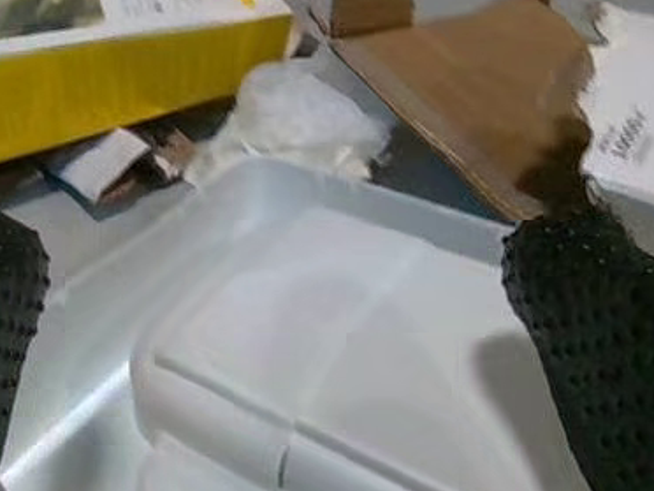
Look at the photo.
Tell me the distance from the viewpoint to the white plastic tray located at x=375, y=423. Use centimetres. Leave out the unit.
11

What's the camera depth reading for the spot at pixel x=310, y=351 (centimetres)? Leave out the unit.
12

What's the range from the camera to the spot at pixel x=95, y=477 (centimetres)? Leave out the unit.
13

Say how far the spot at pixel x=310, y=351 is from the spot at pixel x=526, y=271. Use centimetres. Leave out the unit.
4

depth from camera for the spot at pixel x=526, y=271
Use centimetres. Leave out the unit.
10

